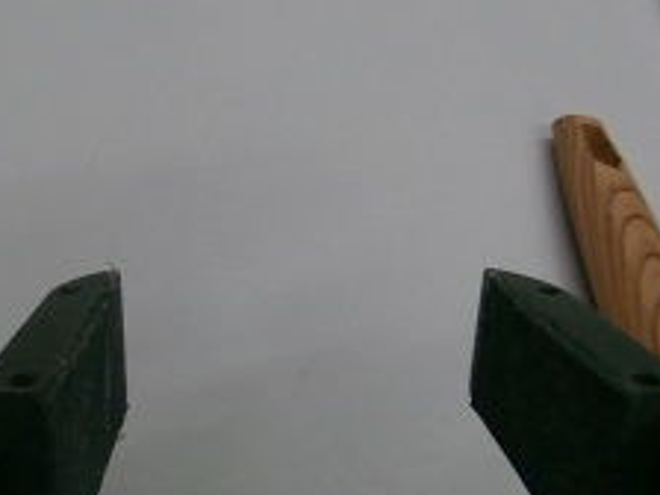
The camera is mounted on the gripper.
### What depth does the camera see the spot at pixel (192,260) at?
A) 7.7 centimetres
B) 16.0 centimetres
B

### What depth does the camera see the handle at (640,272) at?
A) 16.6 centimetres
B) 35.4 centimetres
A

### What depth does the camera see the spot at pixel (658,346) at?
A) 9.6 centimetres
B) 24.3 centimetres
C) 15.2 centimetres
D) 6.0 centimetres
C

